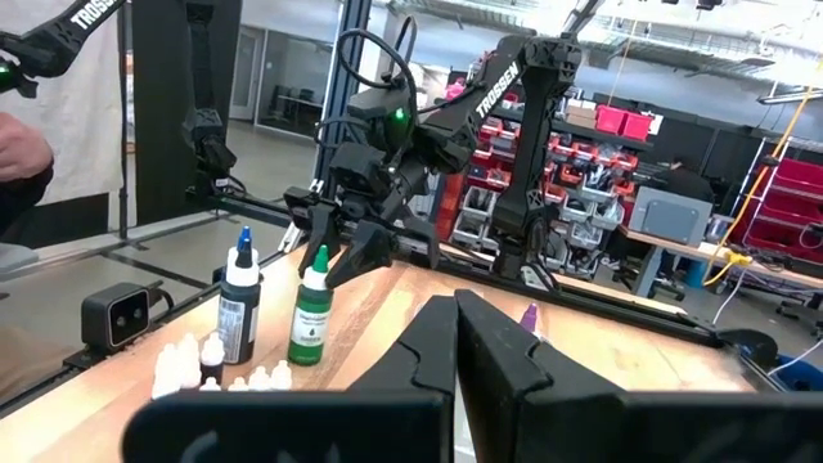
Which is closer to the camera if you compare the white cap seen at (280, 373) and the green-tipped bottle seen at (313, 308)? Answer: white cap
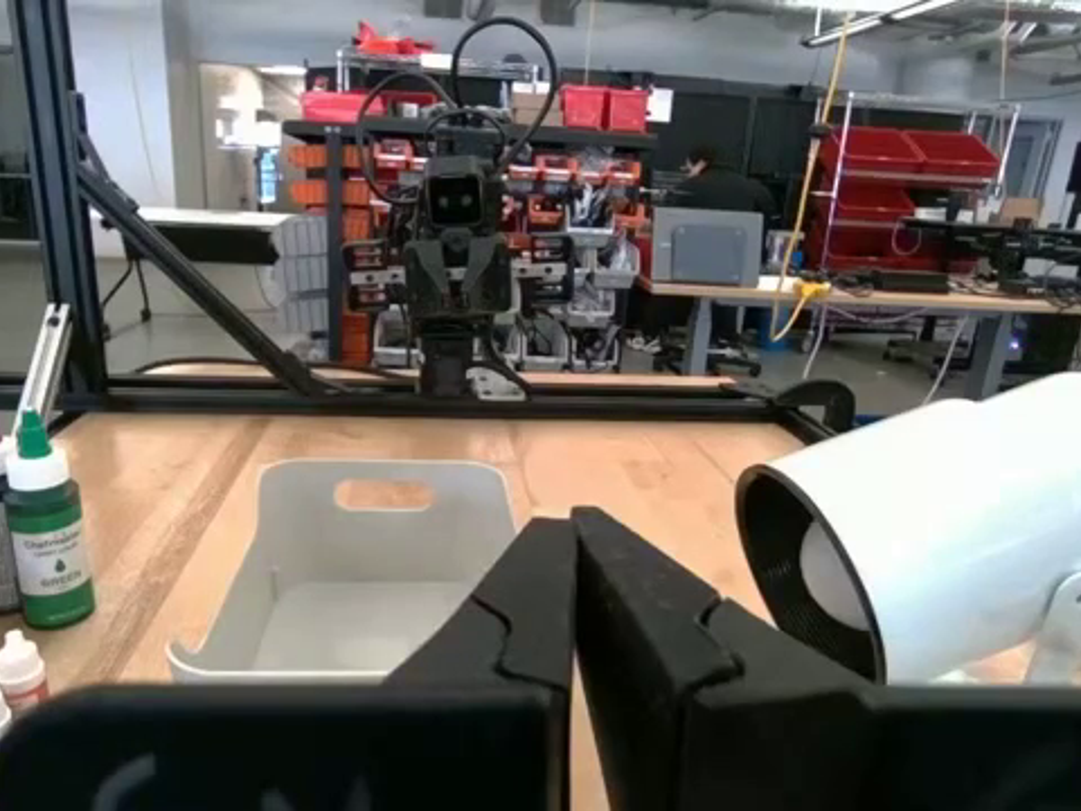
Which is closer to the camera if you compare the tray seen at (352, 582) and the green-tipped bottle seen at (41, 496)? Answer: green-tipped bottle
